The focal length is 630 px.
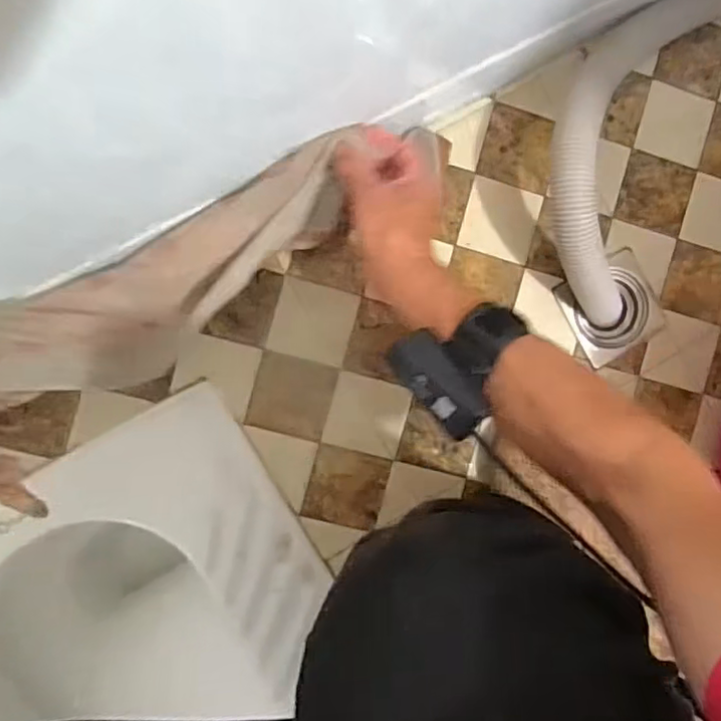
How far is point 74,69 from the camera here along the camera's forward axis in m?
0.275

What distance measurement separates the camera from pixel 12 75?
26.1 centimetres

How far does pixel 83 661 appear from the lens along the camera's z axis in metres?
0.742

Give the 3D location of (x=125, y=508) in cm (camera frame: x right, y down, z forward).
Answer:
(-20.7, 13.5, 62.7)

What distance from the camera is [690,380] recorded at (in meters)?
0.591

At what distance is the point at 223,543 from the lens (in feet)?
2.061

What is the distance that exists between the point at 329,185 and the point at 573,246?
206 mm

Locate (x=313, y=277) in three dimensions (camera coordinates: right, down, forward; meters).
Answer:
(-0.038, -0.078, 0.602)

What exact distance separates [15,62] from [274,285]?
0.357 m

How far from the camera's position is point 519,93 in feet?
1.905

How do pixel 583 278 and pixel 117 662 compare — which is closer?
pixel 583 278

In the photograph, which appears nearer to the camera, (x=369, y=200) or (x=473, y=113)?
(x=369, y=200)

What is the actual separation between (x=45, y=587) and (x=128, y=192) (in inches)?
18.10

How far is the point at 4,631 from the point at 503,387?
0.568 metres

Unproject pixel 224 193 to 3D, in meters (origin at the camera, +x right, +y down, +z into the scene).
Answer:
(-0.098, -0.128, 0.501)

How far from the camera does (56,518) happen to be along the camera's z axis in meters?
0.625

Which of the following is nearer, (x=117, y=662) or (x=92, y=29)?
(x=92, y=29)

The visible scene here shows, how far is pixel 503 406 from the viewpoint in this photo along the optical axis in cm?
38.4

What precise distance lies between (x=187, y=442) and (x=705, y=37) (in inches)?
24.98

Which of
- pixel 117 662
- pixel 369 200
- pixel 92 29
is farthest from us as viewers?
pixel 117 662

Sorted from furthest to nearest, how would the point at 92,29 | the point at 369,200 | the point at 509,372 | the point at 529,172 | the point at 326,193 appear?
the point at 529,172
the point at 326,193
the point at 369,200
the point at 509,372
the point at 92,29

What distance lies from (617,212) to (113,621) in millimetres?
707

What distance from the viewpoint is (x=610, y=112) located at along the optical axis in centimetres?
57.1
